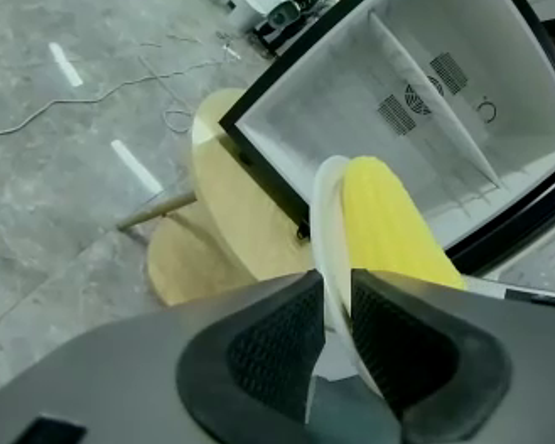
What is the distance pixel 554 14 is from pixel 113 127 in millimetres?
3261

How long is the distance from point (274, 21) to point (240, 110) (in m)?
3.48

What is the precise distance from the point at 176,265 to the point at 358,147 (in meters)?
0.58

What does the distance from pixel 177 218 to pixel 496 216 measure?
0.82 m

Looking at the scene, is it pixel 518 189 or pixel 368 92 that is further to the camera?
pixel 368 92

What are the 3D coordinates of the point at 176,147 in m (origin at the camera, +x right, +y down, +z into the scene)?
(-0.547, -0.368, 1.308)

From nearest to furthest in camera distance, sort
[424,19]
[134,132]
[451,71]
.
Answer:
[424,19] → [451,71] → [134,132]

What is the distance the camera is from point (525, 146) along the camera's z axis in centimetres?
31.2

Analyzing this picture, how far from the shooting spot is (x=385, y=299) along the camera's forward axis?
89 mm

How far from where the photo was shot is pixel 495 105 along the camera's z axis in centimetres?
37.8

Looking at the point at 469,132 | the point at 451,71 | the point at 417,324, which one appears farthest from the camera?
the point at 469,132

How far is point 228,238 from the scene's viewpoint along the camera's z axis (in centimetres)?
32.8

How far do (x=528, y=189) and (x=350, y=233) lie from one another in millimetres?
371

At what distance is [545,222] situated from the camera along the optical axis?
10.03 inches

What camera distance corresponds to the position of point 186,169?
1300 millimetres

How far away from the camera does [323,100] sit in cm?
50.1

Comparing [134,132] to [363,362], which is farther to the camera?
[134,132]

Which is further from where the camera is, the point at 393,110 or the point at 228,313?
the point at 393,110

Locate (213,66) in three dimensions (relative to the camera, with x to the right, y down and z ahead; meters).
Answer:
(-0.611, -1.296, 1.947)

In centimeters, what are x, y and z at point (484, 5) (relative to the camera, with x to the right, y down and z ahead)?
(29.1, -29.5, 19.7)

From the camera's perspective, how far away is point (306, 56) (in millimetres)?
289

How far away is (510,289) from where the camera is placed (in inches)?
4.90

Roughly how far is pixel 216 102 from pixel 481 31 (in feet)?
1.67
